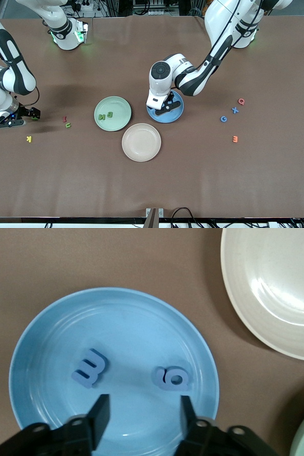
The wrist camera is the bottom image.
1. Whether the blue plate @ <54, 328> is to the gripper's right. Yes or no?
no
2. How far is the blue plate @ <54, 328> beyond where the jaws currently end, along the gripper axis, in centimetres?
Still 3.1 centimetres.
